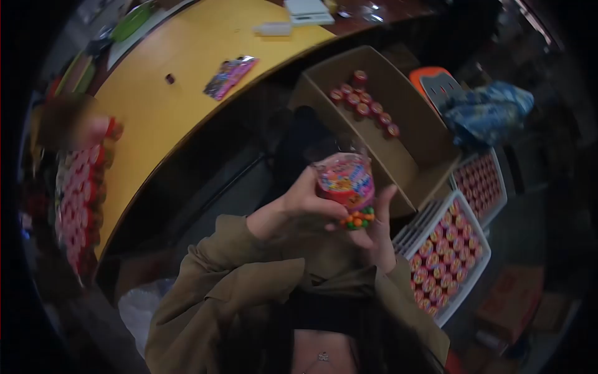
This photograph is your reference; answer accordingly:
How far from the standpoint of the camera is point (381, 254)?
0.30 m

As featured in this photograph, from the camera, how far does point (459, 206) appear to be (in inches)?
22.48

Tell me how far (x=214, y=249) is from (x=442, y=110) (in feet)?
3.19

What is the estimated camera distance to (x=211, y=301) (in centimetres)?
15.4

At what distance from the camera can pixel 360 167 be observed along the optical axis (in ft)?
0.65

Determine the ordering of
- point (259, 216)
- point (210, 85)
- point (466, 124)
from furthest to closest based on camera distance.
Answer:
point (466, 124) > point (210, 85) > point (259, 216)

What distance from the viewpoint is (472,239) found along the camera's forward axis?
1.831ft

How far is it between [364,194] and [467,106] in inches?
25.31

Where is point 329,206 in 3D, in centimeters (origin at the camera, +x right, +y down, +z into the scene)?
(2.0, 2.3, 22.0)

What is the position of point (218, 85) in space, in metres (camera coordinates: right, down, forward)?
(-0.237, -0.257, 0.397)

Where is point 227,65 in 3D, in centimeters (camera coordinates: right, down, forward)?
(-22.8, -32.7, 40.6)

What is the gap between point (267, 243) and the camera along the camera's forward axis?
1.110ft

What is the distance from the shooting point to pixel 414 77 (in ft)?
2.33

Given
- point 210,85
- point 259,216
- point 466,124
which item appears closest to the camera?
point 259,216

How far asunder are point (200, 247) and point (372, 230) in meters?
0.31

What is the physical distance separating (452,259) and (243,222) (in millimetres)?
739

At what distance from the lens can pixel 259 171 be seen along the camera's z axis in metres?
0.96

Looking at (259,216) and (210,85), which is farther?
(210,85)

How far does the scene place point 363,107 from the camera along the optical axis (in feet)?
2.74

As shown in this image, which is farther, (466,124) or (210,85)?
(466,124)

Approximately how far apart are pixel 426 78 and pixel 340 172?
90.1 cm

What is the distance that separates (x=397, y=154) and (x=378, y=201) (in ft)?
2.46
